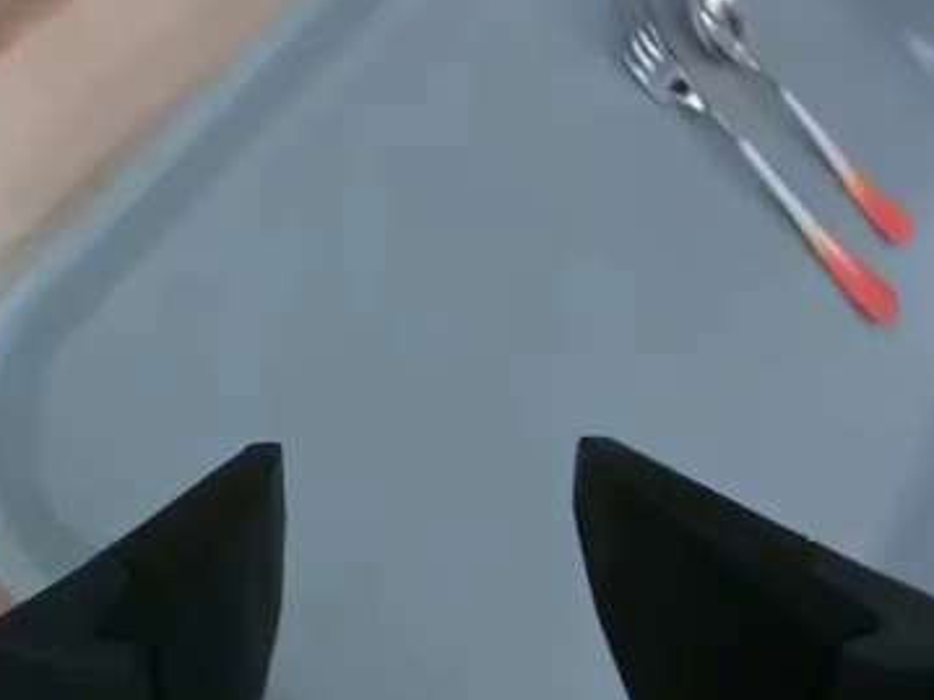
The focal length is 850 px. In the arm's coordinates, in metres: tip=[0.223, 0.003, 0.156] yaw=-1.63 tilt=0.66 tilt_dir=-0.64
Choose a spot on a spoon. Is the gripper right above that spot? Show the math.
Spoon: pixel (716, 14)
Spot straight below the gripper: (175, 486)
Gap right in the image ≈ 0.224 m
Gap up in the image ≈ 0.200 m
Image right, in the arm's axes = (cos(yaw), sin(yaw)) = (cos(-1.63), sin(-1.63)) = (-0.059, -0.998)
Image up, in the arm's axes = (-sin(yaw), cos(yaw)) = (0.998, -0.059)
Move = gap right × image right + gap up × image up = 0.224 × (-0.059, -0.998) + 0.200 × (0.998, -0.059) = (0.186, -0.235) m
Target = tip + move = (0.223, 0.003) + (0.186, -0.235) = (0.409, -0.232) m
Length of the move = √(0.186² + (-0.235)²) = 0.300 m
Lined up (within 0.02 m)? 0.300 ≥ 0.02, so no
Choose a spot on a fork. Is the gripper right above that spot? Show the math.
Fork: pixel (651, 63)
Spot straight below the gripper: (175, 486)
Gap right in the image ≈ 0.193 m
Gap up in the image ≈ 0.175 m
Image right, in the arm's axes = (cos(yaw), sin(yaw)) = (cos(-1.63), sin(-1.63)) = (-0.059, -0.998)
Image up, in the arm's axes = (-sin(yaw), cos(yaw)) = (0.998, -0.059)
Move = gap right × image right + gap up × image up = 0.193 × (-0.059, -0.998) + 0.175 × (0.998, -0.059) = (0.163, -0.203) m
Target = tip + move = (0.223, 0.003) + (0.163, -0.203) = (0.386, -0.200) m
Length of the move = √(0.163² + (-0.203)²) = 0.260 m
Lined up (within 0.02 m)? 0.260 ≥ 0.02, so no
